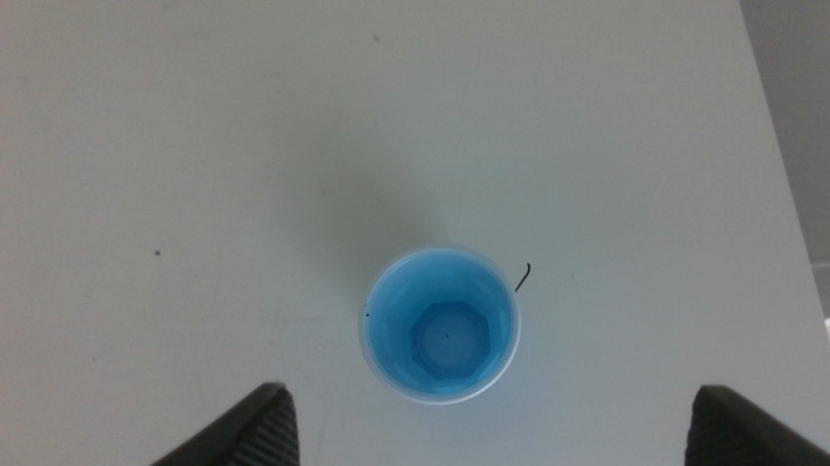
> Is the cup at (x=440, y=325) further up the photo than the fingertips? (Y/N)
Y
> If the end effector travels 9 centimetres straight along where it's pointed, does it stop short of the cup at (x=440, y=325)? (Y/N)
Y
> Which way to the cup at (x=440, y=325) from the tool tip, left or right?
left
